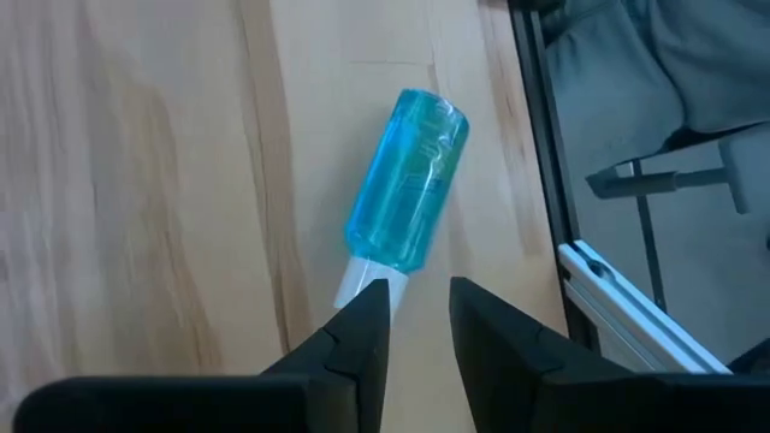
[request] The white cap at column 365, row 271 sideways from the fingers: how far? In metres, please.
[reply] 0.018 m left or so.
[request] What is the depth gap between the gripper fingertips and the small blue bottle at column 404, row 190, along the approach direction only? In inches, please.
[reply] About 1.6 in along the axis.
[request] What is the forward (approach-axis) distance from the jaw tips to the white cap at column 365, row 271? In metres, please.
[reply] Something like 0.025 m.
